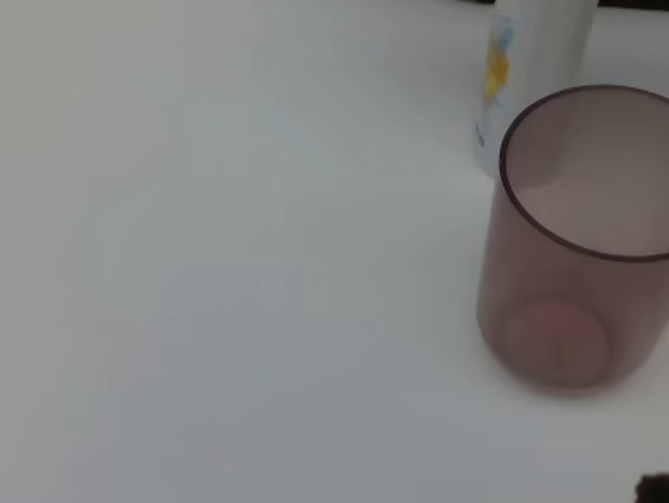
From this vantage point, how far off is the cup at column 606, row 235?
About 0.384m from the camera.
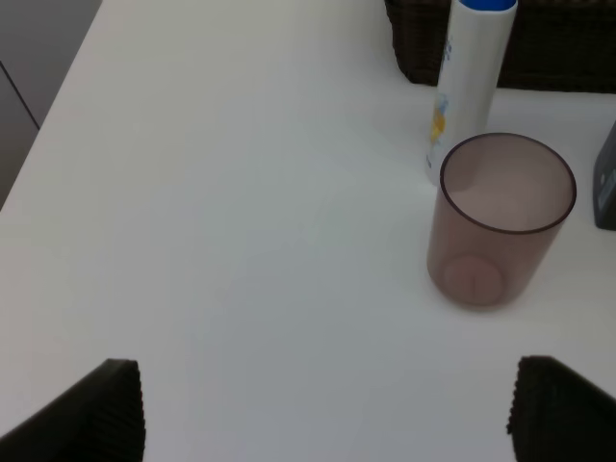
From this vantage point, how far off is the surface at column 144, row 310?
About 0.371m from the camera.
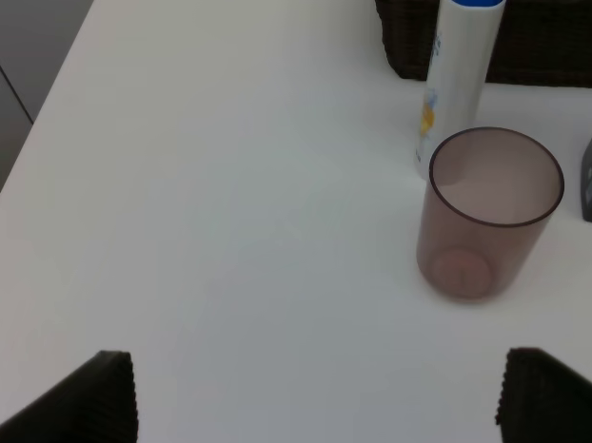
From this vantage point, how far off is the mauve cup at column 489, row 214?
About 0.377m from the camera.
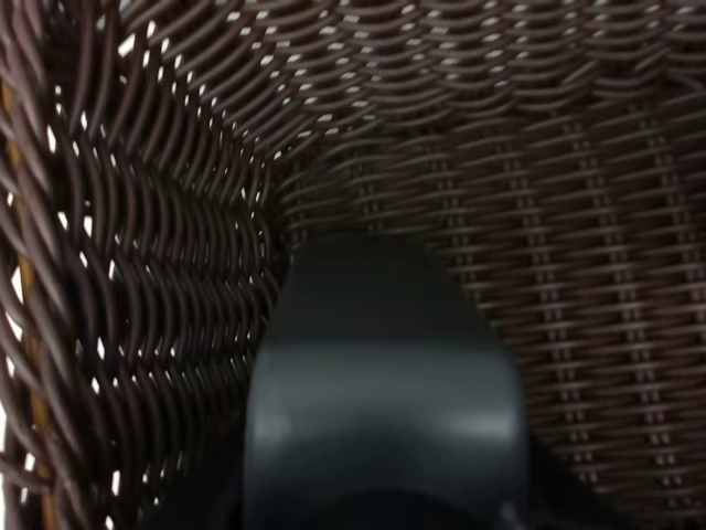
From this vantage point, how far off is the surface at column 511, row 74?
About 0.189m from the camera.
